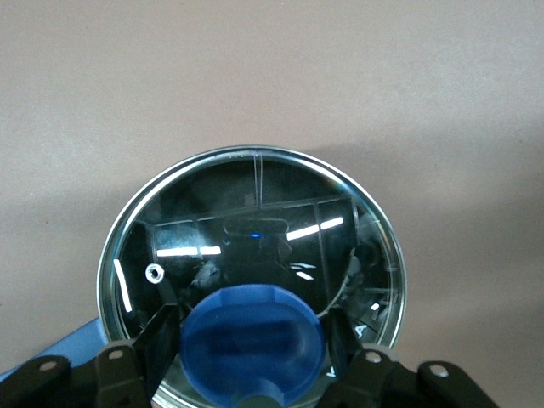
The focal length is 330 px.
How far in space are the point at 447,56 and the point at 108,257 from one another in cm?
27.2

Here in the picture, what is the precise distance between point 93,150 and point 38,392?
0.201 meters

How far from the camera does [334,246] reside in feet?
0.627

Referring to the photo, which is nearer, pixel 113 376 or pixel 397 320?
pixel 113 376

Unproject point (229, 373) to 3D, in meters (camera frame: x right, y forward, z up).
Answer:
(-0.020, 0.140, -0.071)

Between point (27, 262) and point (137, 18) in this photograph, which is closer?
point (137, 18)

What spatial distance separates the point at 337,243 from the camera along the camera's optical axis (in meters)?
0.191

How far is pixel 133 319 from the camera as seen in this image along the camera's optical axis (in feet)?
0.616

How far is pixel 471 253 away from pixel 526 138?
10.1 cm

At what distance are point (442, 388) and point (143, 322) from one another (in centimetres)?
15.6

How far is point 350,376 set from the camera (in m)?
0.097

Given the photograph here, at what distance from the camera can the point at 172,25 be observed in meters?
0.239

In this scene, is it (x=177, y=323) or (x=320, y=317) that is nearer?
(x=177, y=323)

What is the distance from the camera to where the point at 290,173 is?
18.6 cm

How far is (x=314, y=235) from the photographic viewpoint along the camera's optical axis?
0.192 m

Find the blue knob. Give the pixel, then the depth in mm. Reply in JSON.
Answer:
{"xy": [251, 339], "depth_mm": 141}

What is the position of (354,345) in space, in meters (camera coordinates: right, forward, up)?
(0.030, 0.121, -0.051)

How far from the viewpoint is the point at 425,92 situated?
250 millimetres
